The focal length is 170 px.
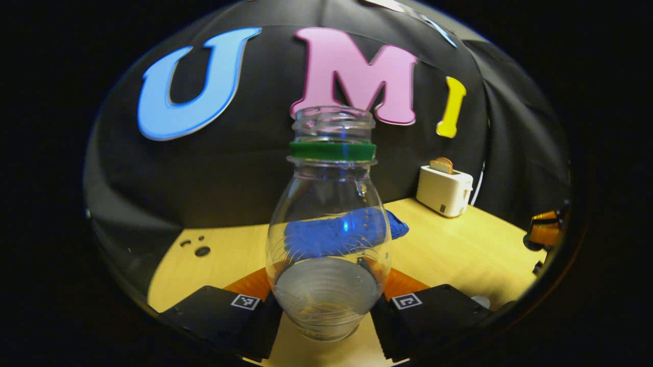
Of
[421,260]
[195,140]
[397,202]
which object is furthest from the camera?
[397,202]

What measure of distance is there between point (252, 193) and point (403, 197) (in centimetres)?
52.4

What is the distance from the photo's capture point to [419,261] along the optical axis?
30.6 centimetres

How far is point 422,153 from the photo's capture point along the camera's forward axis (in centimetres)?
51.4

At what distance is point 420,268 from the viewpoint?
0.925 ft

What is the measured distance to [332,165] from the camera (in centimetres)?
7.3

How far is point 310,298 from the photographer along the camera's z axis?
6.5cm

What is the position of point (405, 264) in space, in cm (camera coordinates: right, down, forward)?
(16.9, 19.9, 30.2)

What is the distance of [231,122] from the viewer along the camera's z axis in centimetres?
27.5

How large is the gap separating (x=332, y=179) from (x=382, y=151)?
0.420 m

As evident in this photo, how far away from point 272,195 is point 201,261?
0.283 m

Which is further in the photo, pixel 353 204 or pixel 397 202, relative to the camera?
pixel 397 202

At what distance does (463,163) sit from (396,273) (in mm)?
878

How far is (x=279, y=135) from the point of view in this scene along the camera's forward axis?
332mm

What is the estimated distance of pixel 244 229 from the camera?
1.375 feet

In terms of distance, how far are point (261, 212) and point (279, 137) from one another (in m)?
0.234

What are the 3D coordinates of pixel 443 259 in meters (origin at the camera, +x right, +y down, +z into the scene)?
(0.275, 0.202, 0.291)

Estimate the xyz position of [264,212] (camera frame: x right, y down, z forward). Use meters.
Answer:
(-0.181, 0.083, 0.427)

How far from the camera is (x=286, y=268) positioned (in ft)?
0.236

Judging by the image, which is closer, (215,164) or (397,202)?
(215,164)

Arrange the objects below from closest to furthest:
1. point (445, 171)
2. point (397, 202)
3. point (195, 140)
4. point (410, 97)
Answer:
point (195, 140) → point (410, 97) → point (445, 171) → point (397, 202)

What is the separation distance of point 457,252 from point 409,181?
0.347 m
